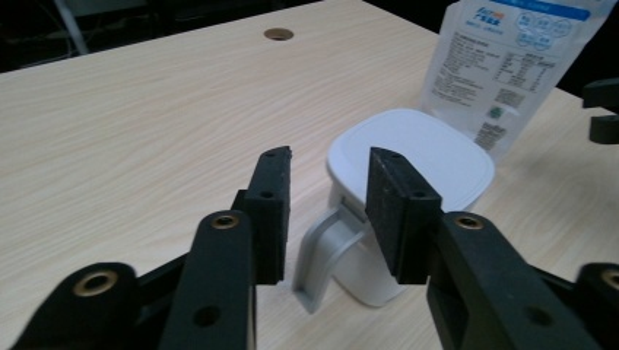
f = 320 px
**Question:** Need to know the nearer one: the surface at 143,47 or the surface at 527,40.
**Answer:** surface at 527,40

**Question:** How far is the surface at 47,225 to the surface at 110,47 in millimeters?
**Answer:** 1616

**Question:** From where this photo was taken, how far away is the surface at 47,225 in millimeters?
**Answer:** 252

